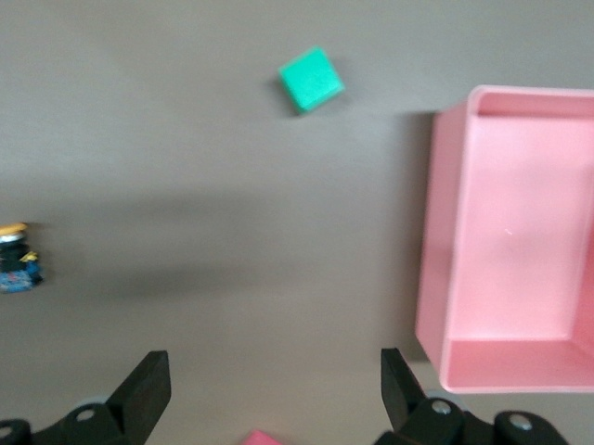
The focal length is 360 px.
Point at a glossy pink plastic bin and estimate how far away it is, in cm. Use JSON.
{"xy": [506, 314], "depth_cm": 48.5}
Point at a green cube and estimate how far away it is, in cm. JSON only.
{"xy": [310, 79], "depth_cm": 37.3}
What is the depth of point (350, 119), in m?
0.43
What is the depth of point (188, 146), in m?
0.43
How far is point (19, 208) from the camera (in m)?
0.43
